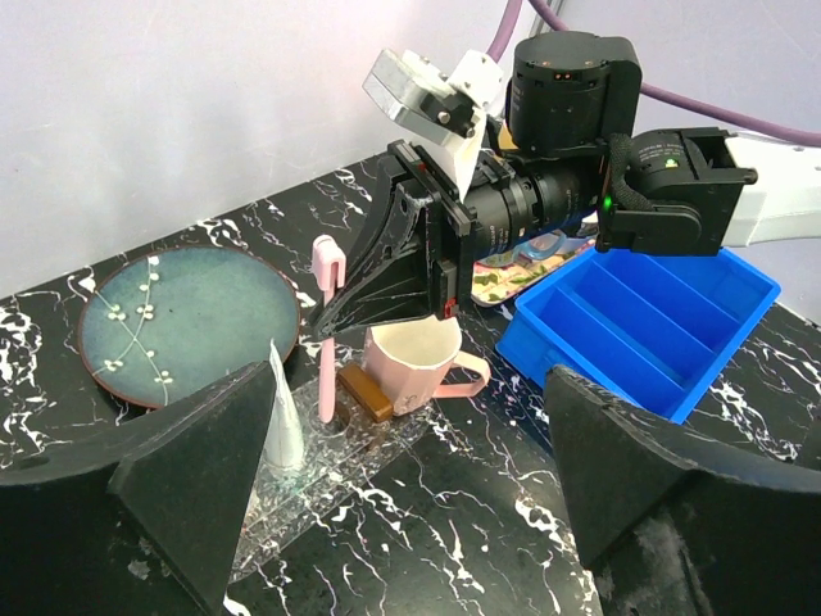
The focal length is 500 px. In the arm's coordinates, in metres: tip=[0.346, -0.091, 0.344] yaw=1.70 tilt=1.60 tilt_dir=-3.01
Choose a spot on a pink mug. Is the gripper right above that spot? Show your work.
Pink mug: at (412, 356)
Spot straight below the gripper: (335, 613)
Offset right in the image: about 0.040 m
Offset up in the image: about 0.173 m
Image right, in the arm's axes = (cos(yaw), sin(yaw)) = (cos(1.70), sin(1.70)) = (-0.129, 0.992)
Image up, in the arm's axes = (-sin(yaw), cos(yaw)) = (-0.992, -0.129)
Move = offset right * image right + offset up * image up = 0.040 * (-0.129, 0.992) + 0.173 * (-0.992, -0.129) = (-0.177, 0.017) m
Target = tip + move = (0.346, -0.091) + (-0.177, 0.017) = (0.169, -0.074) m
Length of the move = sqrt((-0.177)^2 + 0.017^2) = 0.178 m
Lined up (within 0.02 m)? 0.178 >= 0.02, so no
